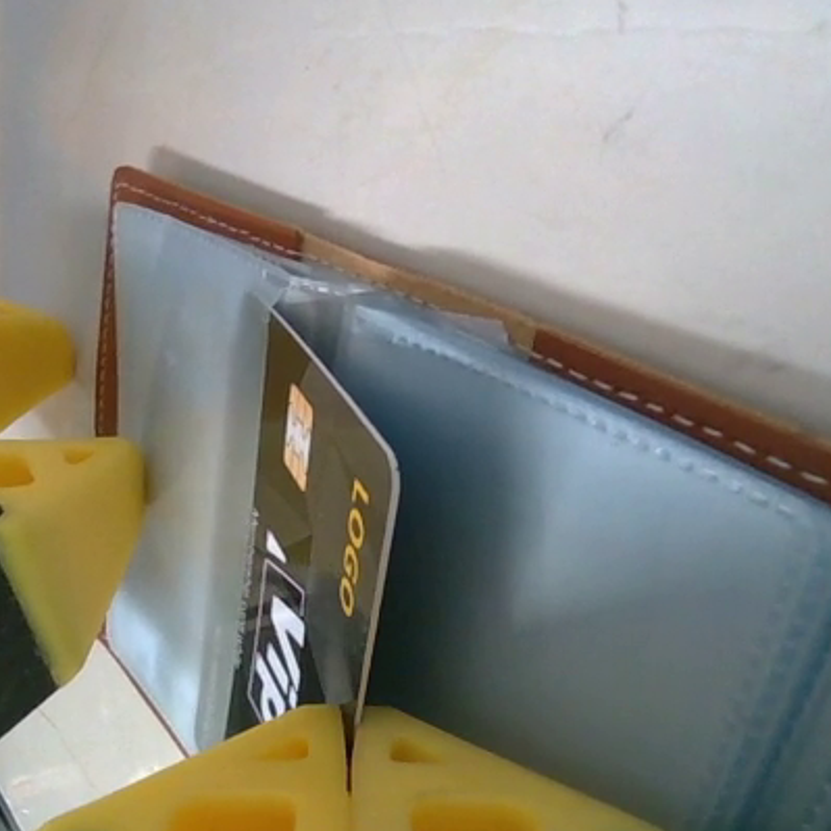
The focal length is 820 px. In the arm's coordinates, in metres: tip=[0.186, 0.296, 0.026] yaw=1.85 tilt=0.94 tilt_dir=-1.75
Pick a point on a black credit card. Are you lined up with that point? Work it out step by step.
Black credit card: pixel (315, 552)
Spot straight below the gripper: (425, 724)
Offset right in the picture ~ -0.010 m
Offset up in the picture ~ 0.020 m
Picture right, in the arm's axes = (cos(yaw), sin(yaw)) = (cos(1.85), sin(1.85)) = (-0.276, 0.961)
Picture up, in the arm's axes = (-sin(yaw), cos(yaw)) = (-0.961, -0.276)
Move = offset right * picture right + offset up * picture up = -0.010 * (-0.276, 0.961) + 0.020 * (-0.961, -0.276) = (-0.016, -0.015) m
New position = tip + move = (0.186, 0.296) + (-0.016, -0.015) = (0.170, 0.281) m
Distance to move = sqrt((-0.016)**2 + (-0.015)**2) = 0.022 m
Lined up (within 0.02 m)? 0.022 >= 0.02, so no
